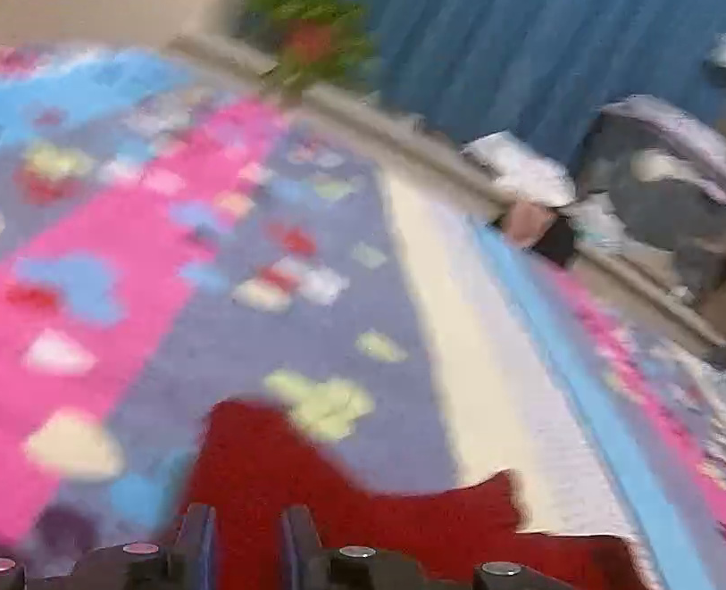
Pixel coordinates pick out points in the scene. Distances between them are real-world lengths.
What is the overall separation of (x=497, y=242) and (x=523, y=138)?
1223 millimetres

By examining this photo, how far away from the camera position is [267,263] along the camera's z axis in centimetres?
55.8

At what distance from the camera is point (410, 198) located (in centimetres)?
120.6

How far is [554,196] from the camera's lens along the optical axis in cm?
193.5

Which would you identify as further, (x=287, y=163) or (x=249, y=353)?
(x=287, y=163)

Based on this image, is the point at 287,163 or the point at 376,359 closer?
the point at 376,359

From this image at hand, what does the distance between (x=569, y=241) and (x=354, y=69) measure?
81.2cm

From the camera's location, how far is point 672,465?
735 millimetres

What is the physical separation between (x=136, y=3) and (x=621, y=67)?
5.667 feet

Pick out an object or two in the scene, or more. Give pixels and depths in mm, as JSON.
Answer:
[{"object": "red sweater", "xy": [265, 468], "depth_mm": 250}, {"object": "plant", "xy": [319, 30], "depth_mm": 1868}]

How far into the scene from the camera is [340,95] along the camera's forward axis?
6.258ft

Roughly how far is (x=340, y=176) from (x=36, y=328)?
0.78 metres

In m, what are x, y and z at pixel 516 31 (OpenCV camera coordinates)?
(0.583, -0.959, 2.264)

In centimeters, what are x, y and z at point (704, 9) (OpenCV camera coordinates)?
(138.5, -114.0, 222.4)

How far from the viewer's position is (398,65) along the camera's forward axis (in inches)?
91.50

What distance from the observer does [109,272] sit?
1.332 feet

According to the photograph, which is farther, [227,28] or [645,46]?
[645,46]

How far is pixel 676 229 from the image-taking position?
6.496 feet
